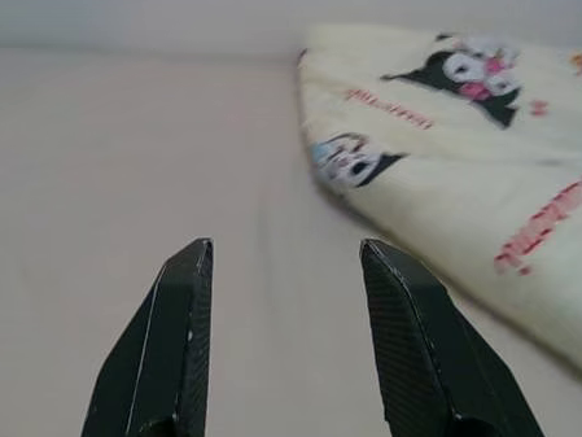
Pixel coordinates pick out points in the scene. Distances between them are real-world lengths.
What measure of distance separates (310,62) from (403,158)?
352mm

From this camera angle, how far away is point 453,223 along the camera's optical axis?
0.543 metres

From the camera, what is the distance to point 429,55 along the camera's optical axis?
2.924ft

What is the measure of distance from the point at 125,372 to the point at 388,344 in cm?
4.7

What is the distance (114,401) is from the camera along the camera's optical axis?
0.069 m

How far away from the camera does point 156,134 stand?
0.750 m

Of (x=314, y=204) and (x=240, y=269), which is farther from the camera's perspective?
(x=314, y=204)

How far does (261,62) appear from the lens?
3.136 feet

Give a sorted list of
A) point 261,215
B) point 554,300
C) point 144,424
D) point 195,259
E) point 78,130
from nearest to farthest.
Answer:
point 144,424 < point 195,259 < point 554,300 < point 261,215 < point 78,130

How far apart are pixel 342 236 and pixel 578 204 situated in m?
0.234

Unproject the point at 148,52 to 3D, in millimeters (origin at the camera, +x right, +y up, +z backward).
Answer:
(-262, 305, -939)

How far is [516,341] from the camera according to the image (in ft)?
1.715

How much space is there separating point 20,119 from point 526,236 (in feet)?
2.242

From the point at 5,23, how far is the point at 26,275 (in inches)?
24.33

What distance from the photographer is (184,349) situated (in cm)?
7.6

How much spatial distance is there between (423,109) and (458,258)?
31.3 cm

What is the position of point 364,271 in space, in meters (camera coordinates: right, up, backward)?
(0.015, -0.011, -0.114)

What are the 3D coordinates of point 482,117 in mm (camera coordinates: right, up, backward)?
(277, 147, -785)

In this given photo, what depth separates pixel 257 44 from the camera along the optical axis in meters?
0.950

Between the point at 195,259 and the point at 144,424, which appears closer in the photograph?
the point at 144,424

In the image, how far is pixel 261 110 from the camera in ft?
2.700

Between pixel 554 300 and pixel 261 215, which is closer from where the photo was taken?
pixel 554 300

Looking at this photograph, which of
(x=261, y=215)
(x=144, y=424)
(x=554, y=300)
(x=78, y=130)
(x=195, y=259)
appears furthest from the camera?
(x=78, y=130)
